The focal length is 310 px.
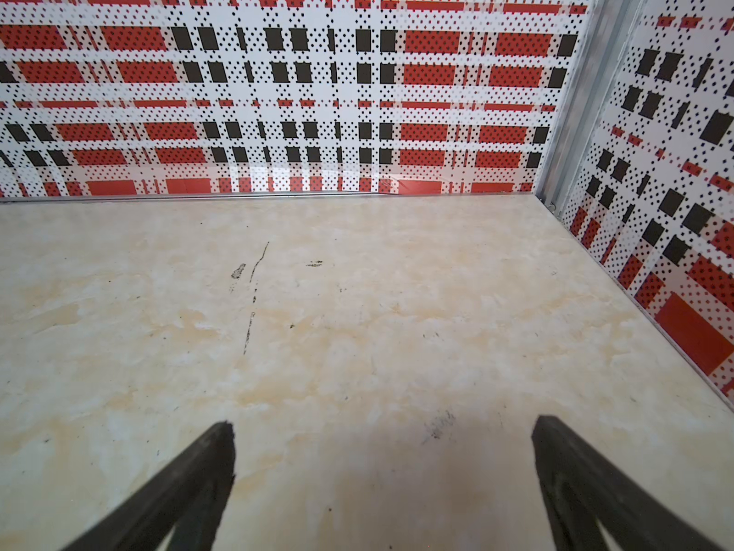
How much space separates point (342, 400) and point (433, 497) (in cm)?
7.7

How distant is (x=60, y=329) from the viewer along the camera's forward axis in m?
0.269

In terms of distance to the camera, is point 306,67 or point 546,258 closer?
point 546,258

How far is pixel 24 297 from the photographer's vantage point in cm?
29.9

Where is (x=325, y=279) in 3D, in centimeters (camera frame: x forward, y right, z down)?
(30.7, -4.0, 0.4)

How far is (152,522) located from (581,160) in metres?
0.529

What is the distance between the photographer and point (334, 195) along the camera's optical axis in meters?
0.442

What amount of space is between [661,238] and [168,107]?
61.7 cm

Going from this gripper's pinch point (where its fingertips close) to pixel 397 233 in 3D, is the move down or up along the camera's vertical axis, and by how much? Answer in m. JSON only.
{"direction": "up", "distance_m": 0.096}

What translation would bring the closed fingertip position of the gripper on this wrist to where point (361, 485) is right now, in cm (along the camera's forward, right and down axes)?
(8.2, -0.7, 6.2)

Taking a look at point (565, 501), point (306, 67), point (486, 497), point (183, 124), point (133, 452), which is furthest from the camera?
point (183, 124)

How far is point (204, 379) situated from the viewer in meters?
0.230

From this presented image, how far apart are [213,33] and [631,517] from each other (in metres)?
0.507

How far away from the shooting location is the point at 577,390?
0.699 ft

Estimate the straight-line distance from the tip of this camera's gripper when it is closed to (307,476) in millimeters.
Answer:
112

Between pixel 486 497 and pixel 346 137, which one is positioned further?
pixel 346 137

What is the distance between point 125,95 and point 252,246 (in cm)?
27.9

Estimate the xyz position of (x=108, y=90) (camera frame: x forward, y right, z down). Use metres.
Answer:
(0.415, -0.335, -0.226)

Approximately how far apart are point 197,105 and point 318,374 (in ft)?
1.302

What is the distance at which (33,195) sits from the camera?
0.496m

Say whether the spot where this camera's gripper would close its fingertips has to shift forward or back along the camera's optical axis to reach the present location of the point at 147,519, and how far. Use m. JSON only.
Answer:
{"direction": "back", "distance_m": 0.030}

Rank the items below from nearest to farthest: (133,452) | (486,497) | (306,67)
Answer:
(486,497) < (133,452) < (306,67)

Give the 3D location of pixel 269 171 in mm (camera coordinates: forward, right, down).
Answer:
(486, -151, -152)

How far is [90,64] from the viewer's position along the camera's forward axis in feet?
1.301

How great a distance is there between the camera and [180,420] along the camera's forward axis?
0.685 ft

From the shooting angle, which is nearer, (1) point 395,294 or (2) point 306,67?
(1) point 395,294

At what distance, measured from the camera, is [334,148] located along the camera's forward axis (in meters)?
0.463
